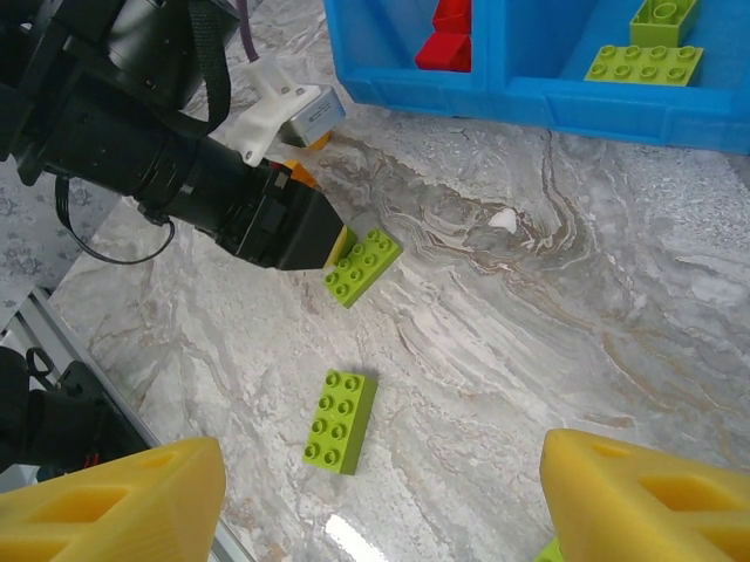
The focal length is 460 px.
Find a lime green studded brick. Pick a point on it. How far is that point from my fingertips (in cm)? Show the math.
Where the fingertips would meet: pixel (381, 454), depth ≈ 9.3 cm
Lime green studded brick: pixel (345, 404), depth ≈ 30.6 cm
Forward = object depth − fingertip depth = 30.6 − 9.3 = 21.3 cm
Right of the fingertips ≈ -2.2 cm
Down from the fingertips ≈ 4.7 cm
Total distance = √(forward² + right² + down²) = √(21.3² + (-2.2)² + 4.7²) = 21.9 cm
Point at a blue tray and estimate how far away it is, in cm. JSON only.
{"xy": [534, 46], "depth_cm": 31.1}
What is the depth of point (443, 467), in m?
0.277
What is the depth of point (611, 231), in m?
0.288
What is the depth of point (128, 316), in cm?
49.8
